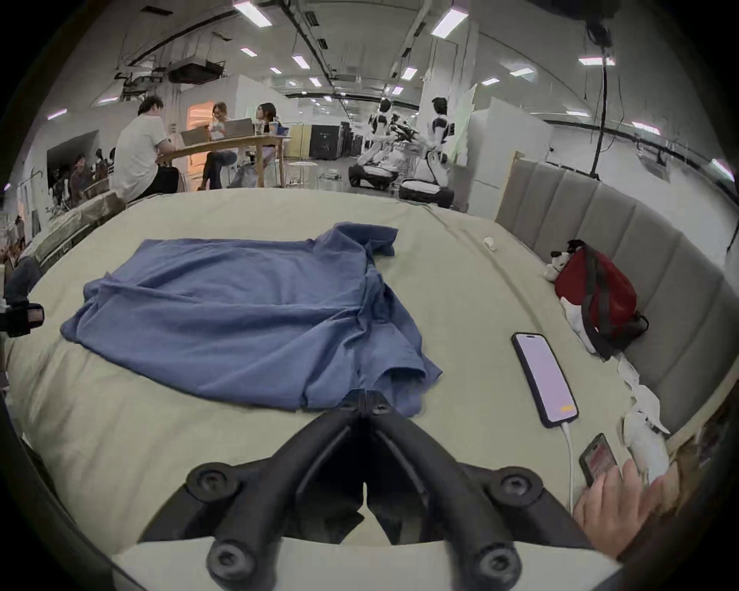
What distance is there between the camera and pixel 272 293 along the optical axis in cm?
29.6

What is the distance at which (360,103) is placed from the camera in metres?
5.508

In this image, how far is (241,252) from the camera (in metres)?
0.365

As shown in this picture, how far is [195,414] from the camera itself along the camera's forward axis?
145mm

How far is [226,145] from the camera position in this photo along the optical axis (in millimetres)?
1211

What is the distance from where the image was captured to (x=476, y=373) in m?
0.241

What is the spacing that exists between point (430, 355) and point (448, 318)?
84mm

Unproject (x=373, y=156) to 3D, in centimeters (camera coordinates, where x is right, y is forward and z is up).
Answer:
(5.4, 311.2, 226.2)

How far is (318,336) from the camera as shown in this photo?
22.7 centimetres

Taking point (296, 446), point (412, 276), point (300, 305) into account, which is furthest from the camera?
point (412, 276)

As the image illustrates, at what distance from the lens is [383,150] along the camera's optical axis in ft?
10.845

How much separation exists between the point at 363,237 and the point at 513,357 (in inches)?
12.85

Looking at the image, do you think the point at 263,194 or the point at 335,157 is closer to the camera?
the point at 263,194

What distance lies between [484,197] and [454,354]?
3.032 m

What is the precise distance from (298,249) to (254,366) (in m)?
0.266

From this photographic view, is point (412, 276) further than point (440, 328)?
Yes

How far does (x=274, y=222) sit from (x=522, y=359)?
0.598 m

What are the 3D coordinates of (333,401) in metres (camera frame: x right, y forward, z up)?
(-0.033, 0.183, -0.096)

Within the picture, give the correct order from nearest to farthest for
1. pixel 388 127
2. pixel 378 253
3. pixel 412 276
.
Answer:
1. pixel 412 276
2. pixel 378 253
3. pixel 388 127

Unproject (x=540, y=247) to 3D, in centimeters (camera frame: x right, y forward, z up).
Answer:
(62.0, 62.9, 17.4)

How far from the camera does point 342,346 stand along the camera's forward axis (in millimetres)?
229

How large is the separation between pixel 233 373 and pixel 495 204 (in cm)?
329.7

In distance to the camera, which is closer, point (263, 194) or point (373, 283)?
point (373, 283)
